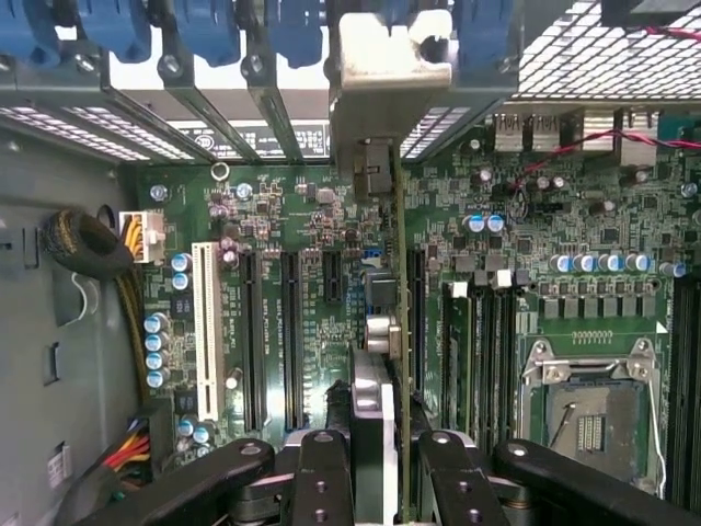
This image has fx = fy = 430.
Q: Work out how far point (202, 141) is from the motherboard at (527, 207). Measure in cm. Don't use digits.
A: Fifteen centimetres
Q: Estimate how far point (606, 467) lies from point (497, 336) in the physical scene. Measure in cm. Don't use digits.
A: Nine centimetres
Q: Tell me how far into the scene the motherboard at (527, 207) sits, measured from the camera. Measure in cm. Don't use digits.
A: Twenty centimetres
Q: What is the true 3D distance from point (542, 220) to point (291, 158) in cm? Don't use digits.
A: Thirteen centimetres
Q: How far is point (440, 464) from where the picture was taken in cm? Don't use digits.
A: Nine centimetres
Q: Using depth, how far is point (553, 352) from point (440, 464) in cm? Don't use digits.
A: Sixteen centimetres
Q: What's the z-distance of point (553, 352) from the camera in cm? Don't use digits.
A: Twenty-two centimetres
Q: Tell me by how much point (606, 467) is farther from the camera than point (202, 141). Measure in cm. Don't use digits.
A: Six centimetres
